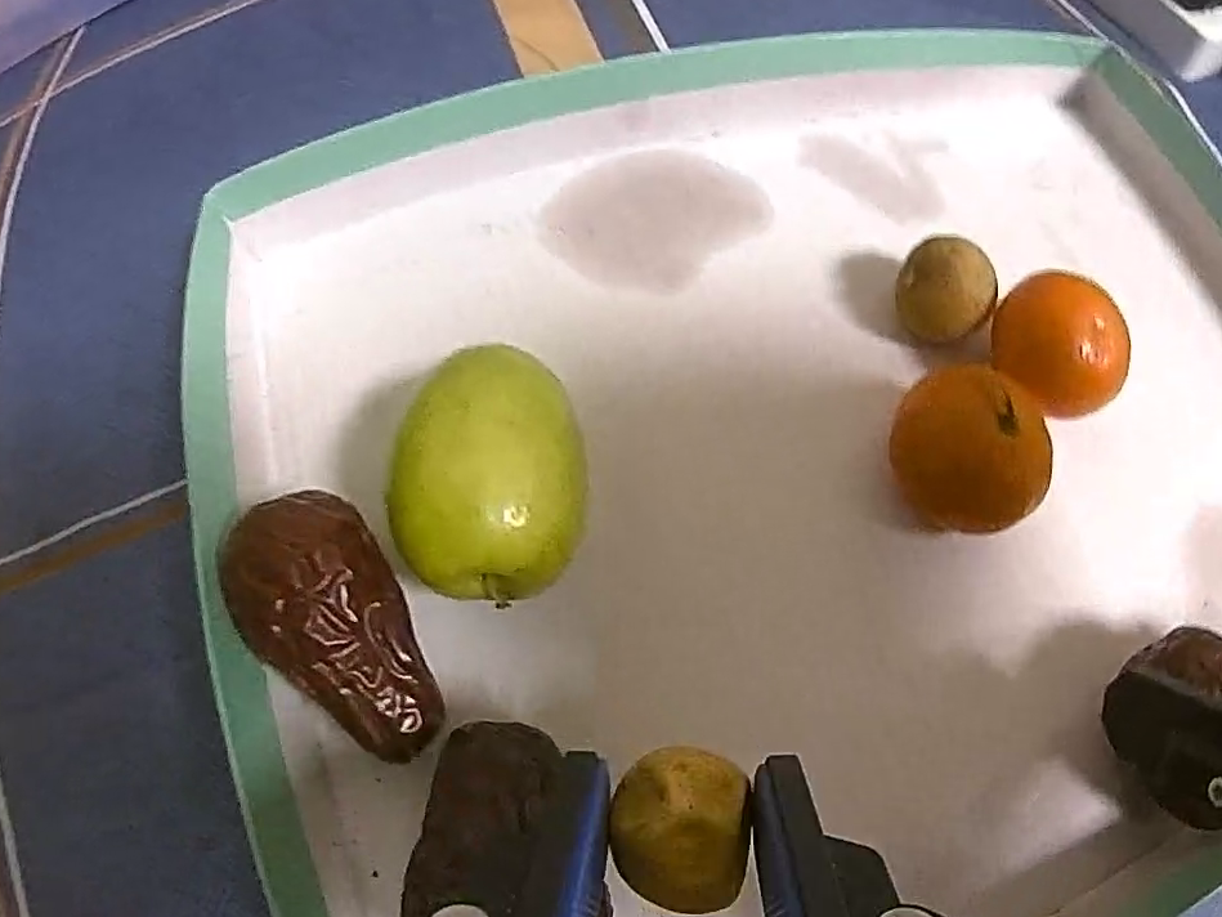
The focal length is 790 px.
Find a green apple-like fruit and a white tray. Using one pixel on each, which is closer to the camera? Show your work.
Green apple-like fruit: at (489, 453), depth ≈ 13.0 cm
White tray: at (690, 232), depth ≈ 18.9 cm
Compare the depths: 13.0 < 18.9
Answer: green apple-like fruit
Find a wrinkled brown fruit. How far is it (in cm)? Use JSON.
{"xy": [310, 593], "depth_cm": 12.7}
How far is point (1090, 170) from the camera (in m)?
0.209
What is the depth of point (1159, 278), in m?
0.197
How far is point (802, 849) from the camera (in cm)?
8.9
